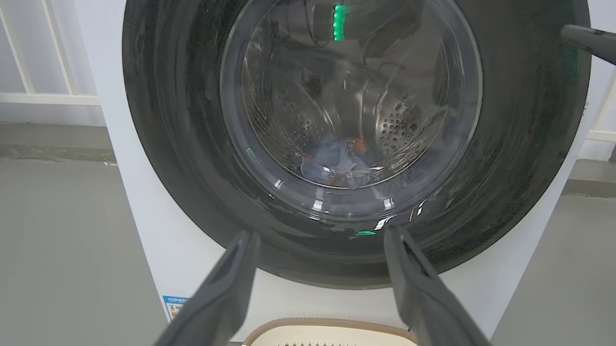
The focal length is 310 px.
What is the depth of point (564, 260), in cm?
82.0
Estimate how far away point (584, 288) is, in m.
0.732
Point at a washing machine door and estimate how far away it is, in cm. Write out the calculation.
Location: (178, 118)
Edge pixels: (134, 122), (577, 122)
Size in the image = 577 - 134 = 443 px
Actual size ≈ 45.2 cm
Depth = focal length · actual size / size in the image = 310 · 45.2 / 443 = 31.6 cm
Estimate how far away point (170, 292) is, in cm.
51.3
